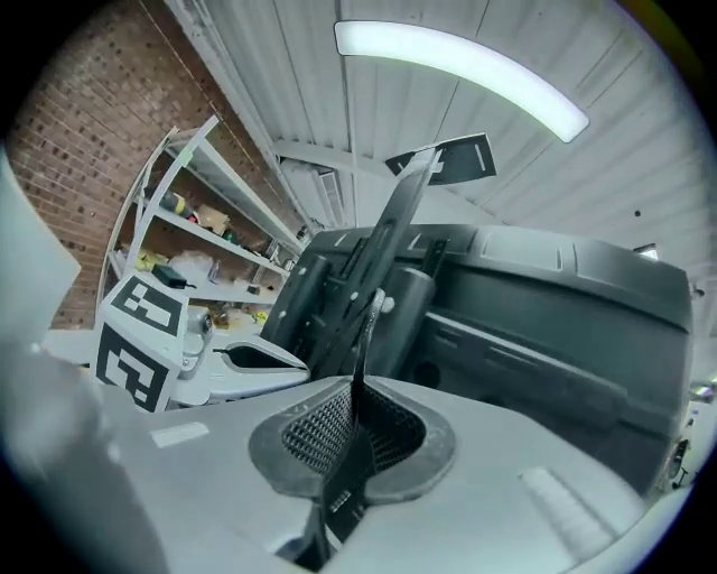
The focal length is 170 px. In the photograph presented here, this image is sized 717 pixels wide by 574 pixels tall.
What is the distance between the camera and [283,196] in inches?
89.06

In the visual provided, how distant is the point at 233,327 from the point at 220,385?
1903 millimetres

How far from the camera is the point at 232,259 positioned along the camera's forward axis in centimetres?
179.1

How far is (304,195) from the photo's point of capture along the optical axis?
7.493 feet

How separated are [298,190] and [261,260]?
132.9 cm

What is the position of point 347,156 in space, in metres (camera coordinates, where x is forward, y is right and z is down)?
(1.588, -0.134, -1.469)

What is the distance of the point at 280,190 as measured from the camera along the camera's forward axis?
213.0cm

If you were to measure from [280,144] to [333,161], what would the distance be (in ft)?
2.649

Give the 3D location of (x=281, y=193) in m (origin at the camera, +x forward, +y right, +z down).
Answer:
(2.183, -1.157, -1.422)

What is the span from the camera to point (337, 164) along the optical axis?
1588mm

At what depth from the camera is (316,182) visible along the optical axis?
187.1cm

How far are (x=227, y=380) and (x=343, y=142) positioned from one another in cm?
224.3

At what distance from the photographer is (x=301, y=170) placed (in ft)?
5.732

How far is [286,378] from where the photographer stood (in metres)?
0.150

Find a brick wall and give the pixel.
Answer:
(78,169)
